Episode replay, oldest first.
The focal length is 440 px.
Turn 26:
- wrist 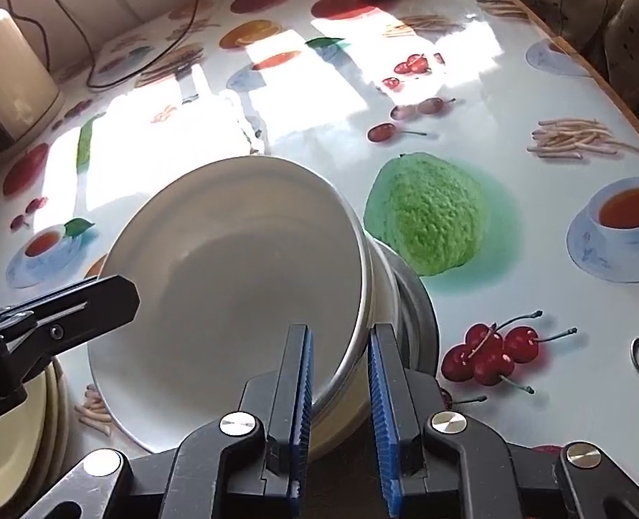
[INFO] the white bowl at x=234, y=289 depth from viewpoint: 17.5 cm
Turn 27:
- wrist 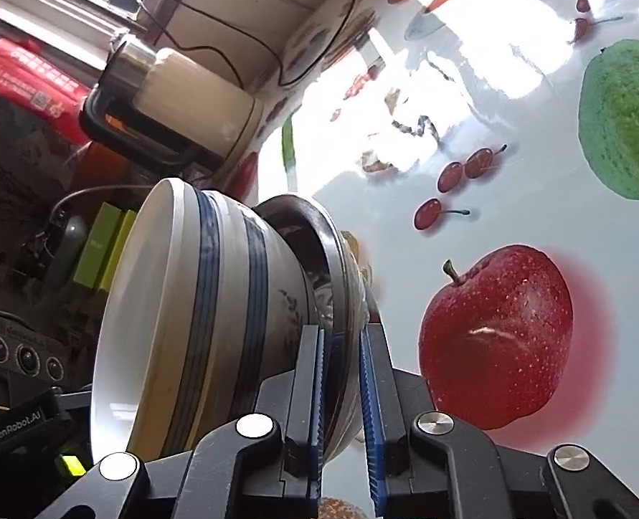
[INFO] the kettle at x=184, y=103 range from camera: 56.7 cm
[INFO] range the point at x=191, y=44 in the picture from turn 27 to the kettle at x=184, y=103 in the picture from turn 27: 23.3 cm
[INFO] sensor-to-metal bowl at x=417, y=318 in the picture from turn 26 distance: 17.5 cm
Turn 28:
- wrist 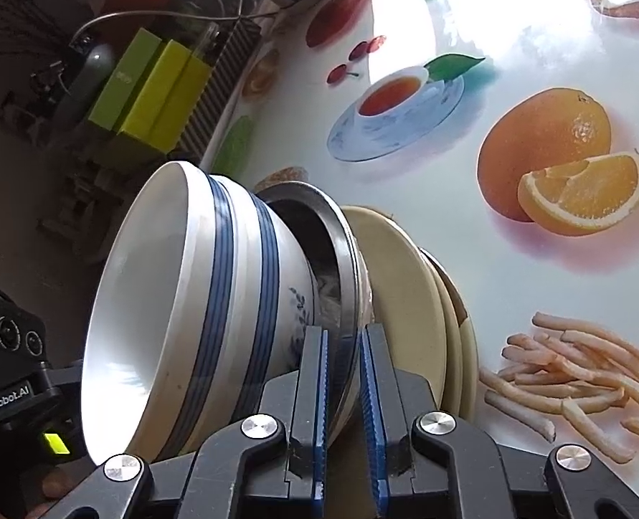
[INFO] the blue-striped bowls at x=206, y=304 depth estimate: 10.9 cm
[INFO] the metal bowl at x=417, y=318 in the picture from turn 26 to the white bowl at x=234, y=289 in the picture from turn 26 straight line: 7.5 cm
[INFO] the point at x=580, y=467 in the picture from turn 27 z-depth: 6.3 cm
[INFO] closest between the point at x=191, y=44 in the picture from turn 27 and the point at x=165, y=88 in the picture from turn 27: The point at x=165, y=88 in the picture from turn 27
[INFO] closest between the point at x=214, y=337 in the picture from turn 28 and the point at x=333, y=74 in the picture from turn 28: The point at x=214, y=337 in the picture from turn 28
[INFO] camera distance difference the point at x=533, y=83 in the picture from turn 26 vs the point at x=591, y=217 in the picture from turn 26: 6.6 cm
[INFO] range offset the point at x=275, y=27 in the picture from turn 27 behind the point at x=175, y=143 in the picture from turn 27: 9.9 cm
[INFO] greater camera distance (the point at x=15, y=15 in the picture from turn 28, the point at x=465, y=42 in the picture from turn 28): The point at x=15, y=15 in the picture from turn 28
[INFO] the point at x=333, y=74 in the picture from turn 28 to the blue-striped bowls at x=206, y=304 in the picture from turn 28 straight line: 27.7 cm
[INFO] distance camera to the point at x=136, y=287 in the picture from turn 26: 17.2 cm
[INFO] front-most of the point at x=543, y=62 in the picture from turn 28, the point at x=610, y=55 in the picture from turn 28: The point at x=610, y=55 in the picture from turn 28
